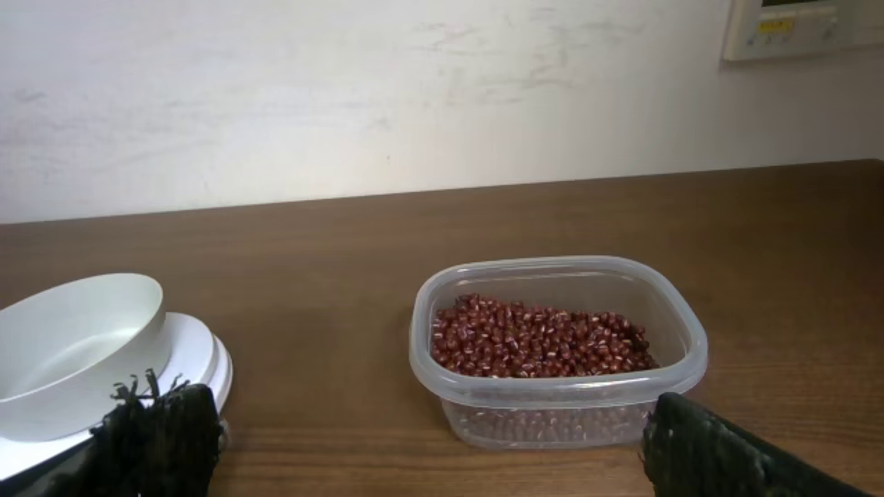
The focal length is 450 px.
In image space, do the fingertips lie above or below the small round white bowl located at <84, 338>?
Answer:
In the image, the fingertips are below the small round white bowl located at <84, 338>.
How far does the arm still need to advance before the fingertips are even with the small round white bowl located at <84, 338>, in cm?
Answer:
Around 19.6 cm forward.
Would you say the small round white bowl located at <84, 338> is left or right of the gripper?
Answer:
From what I can see, left.
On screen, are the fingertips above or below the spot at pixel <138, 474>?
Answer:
In the image, the fingertips are above the spot at pixel <138, 474>.
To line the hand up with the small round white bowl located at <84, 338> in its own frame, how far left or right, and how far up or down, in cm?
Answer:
You'd move 26.2 cm left and 12.6 cm down.
